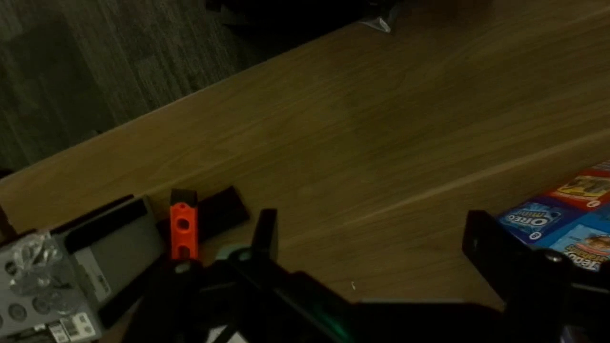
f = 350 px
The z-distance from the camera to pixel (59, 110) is 139.2 cm.
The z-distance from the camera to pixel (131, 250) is 53.6 cm.
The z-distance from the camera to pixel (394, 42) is 52.5 cm.
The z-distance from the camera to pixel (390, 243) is 60.0 cm.
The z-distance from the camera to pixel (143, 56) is 130.4 cm.
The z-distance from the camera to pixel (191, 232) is 58.8 cm.
